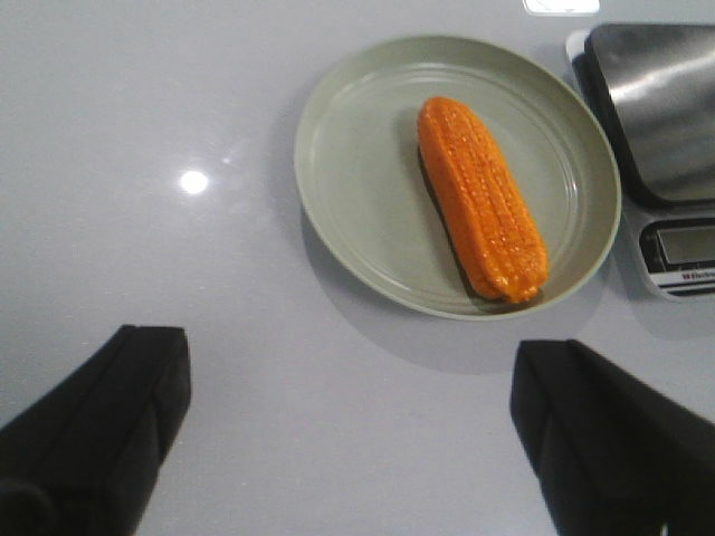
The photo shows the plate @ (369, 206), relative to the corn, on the left.
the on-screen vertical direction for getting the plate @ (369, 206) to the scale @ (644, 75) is up
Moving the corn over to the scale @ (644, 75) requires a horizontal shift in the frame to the right.
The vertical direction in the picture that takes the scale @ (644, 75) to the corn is down.
